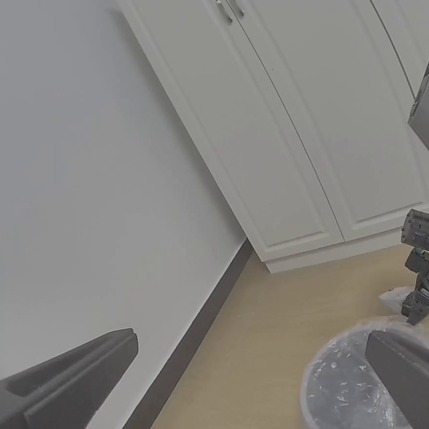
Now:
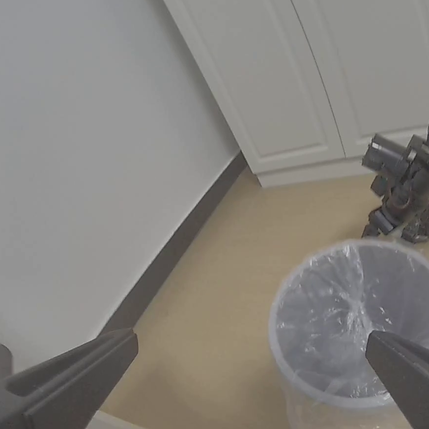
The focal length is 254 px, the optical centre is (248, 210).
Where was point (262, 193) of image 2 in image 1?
[271, 279]
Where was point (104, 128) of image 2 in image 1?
[127, 228]
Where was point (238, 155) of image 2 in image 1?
[244, 244]
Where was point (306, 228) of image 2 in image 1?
[317, 310]
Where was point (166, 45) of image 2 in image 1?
[176, 148]
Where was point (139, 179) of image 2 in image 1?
[159, 274]
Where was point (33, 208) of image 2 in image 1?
[66, 304]
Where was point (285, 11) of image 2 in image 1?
[283, 122]
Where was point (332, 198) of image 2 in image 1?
[337, 280]
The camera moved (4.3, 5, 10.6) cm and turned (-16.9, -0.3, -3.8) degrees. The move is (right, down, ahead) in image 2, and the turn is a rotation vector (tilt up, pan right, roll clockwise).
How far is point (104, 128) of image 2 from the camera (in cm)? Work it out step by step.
In image 1: (127, 228)
Lens distortion: too large to triangulate
Estimated depth ≈ 73.8 cm
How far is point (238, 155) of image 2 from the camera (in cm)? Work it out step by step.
In image 1: (244, 244)
Lens distortion: small
Without the rotation = (244, 244) rotated by (16.9, 0.3, 3.8) degrees = (246, 168)
Parallax in y = 168 - 155 = 13 px
Pixels from centre = 168 - 210 = -42 px
Depth = (focal length · move down - pixels from centre · move ahead) / parallax = (254 · 5 - (-42) · 10.6) / 13 = (1270 - (-445.2)) / 13 = 1715.2 / 13 = 131.9 cm
